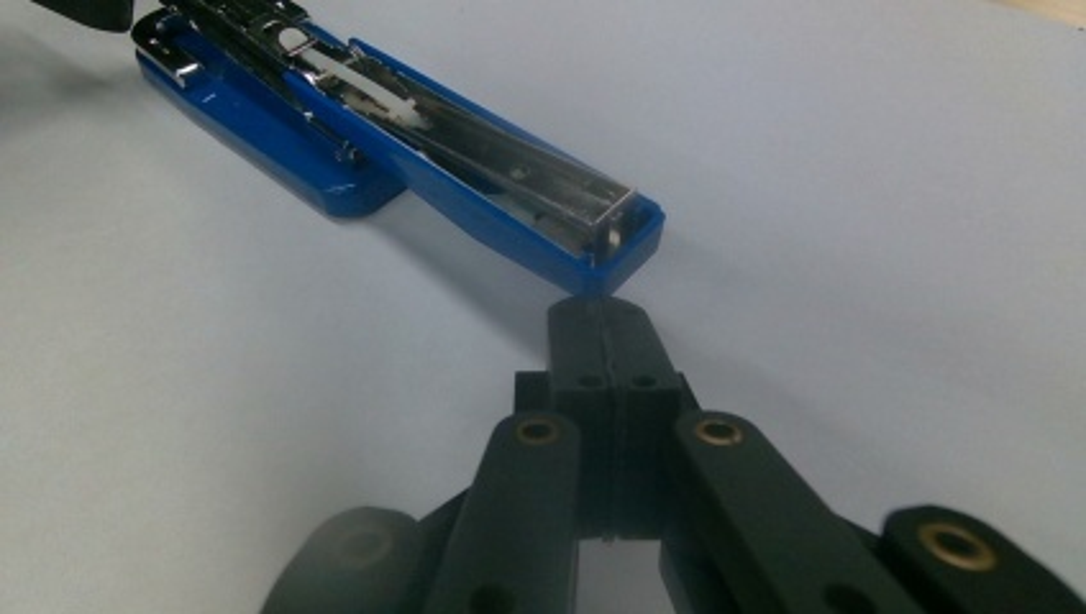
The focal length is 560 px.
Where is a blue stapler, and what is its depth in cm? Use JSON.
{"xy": [341, 121], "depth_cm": 14.9}
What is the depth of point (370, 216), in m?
0.167
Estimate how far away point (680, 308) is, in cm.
14.5
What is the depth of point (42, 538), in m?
0.116
